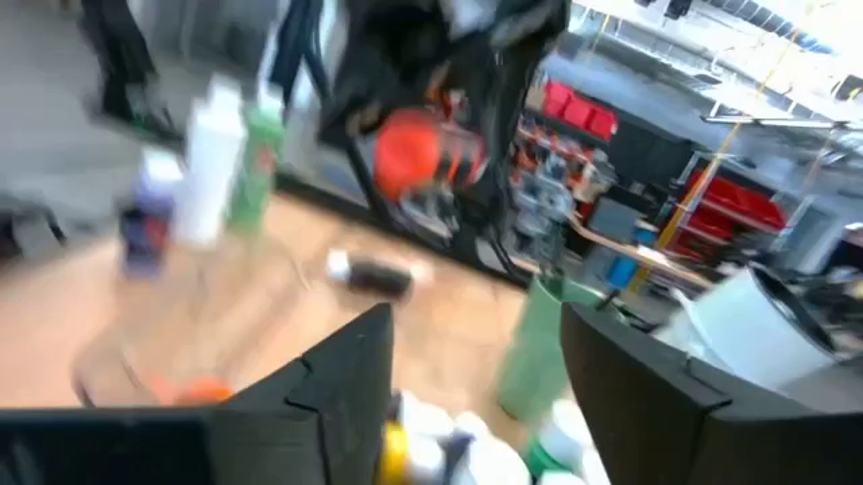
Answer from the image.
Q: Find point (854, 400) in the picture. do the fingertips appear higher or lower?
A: The fingertips are higher in the picture.
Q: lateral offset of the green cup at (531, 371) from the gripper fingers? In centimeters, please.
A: About 7.4 centimeters right, I think.
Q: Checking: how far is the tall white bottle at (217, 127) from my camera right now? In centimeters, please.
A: 40.6 centimeters from the camera.
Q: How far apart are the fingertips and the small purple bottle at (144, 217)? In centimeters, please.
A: About 35.0 centimeters.
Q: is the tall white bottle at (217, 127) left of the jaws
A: Yes
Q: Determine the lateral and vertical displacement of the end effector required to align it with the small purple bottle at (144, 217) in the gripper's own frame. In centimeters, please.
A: It's 24.7 centimeters left and 4.7 centimeters down.
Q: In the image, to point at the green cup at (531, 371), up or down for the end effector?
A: That's a move down.
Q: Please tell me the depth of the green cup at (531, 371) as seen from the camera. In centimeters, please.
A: It's roughly 38.0 centimeters from the lens.
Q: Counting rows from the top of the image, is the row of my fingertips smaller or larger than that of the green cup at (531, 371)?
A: The row number is smaller for the fingertips.
